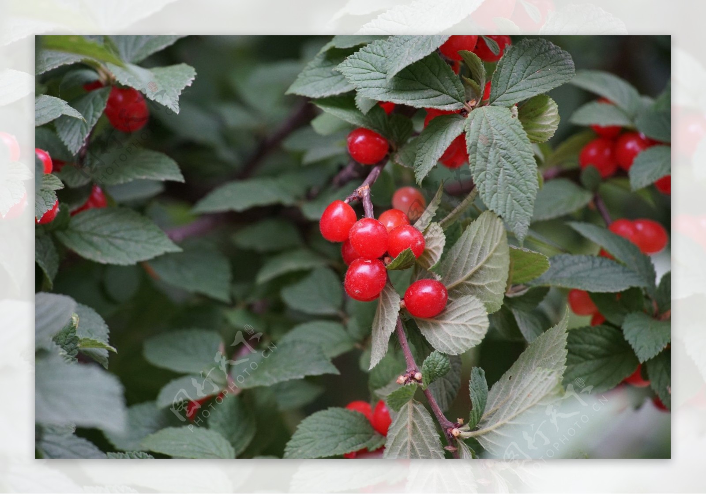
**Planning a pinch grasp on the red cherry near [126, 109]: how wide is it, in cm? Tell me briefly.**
About 1.3 centimeters, judging by the image.

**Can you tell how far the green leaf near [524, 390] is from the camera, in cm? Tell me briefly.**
It's roughly 22.7 centimeters from the lens.

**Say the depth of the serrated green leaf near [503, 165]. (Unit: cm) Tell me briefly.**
Its depth is about 22.2 centimeters.

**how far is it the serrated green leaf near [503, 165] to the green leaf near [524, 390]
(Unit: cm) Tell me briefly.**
About 5.9 centimeters, straight-line.

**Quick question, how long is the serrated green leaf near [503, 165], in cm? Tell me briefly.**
Maybe 3.5 centimeters.

